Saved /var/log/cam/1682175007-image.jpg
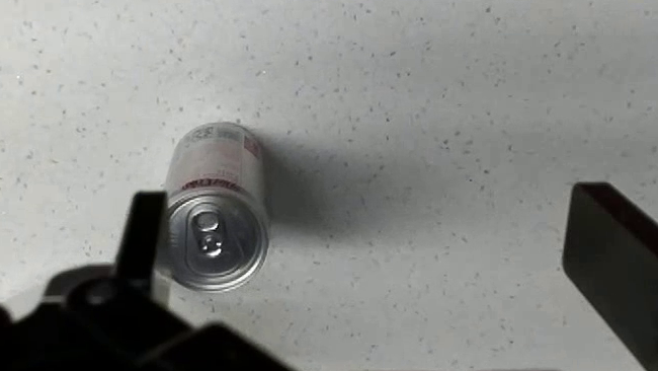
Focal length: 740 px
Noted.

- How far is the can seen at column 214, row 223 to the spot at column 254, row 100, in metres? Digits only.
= 0.111
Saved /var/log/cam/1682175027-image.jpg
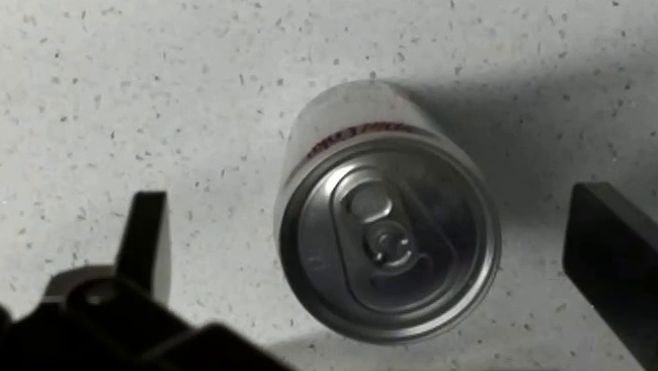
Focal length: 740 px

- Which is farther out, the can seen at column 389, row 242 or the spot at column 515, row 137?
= spot at column 515, row 137
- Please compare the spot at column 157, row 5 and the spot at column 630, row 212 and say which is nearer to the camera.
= spot at column 630, row 212
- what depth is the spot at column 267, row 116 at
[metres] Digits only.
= 0.287
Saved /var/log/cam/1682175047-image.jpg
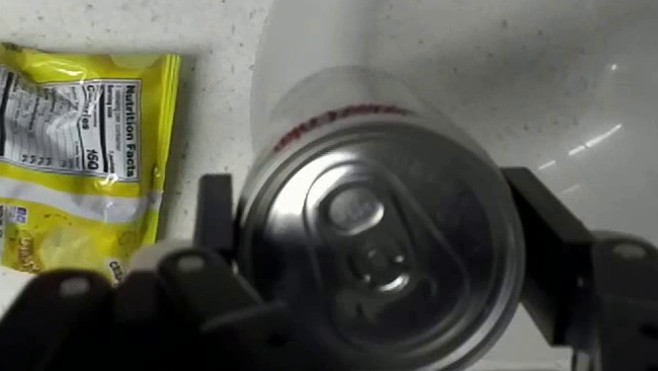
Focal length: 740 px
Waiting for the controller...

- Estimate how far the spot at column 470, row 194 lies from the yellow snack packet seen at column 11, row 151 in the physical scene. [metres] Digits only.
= 0.224
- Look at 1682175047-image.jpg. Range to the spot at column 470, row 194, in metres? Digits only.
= 0.150
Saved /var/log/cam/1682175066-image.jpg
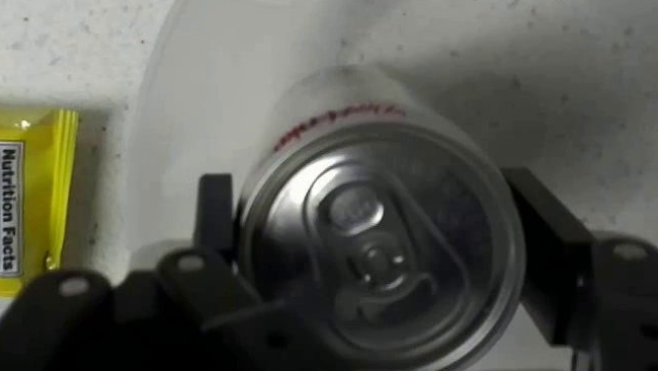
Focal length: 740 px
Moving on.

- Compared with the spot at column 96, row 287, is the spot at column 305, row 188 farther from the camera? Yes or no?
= yes
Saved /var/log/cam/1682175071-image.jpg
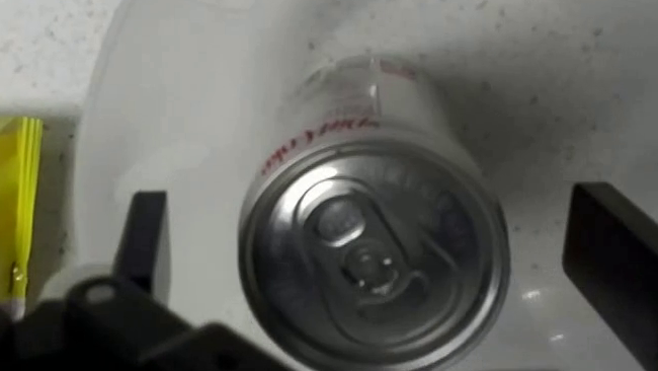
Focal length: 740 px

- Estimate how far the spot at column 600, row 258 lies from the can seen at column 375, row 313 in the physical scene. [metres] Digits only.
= 0.046
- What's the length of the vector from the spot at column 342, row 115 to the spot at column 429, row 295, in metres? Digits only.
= 0.044
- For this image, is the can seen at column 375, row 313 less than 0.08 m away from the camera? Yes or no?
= no
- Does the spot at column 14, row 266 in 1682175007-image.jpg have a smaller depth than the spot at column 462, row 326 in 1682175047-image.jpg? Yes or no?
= no
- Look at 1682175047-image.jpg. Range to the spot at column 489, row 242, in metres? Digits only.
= 0.151
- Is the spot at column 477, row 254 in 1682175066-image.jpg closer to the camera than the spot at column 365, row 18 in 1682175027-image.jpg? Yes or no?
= yes
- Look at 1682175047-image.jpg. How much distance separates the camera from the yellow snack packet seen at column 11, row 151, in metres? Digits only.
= 0.304
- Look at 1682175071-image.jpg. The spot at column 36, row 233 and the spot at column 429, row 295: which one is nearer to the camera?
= spot at column 429, row 295
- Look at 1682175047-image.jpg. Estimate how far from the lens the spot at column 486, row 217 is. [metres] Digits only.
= 0.151
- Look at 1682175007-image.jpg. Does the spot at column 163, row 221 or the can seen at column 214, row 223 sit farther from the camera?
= can seen at column 214, row 223
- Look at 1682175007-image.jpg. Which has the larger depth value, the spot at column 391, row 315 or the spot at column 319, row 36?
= spot at column 391, row 315
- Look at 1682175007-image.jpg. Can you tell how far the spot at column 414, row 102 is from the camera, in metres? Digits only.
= 0.448
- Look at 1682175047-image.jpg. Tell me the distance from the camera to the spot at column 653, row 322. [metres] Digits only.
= 0.108
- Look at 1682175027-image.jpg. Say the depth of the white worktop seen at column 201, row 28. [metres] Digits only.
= 0.277
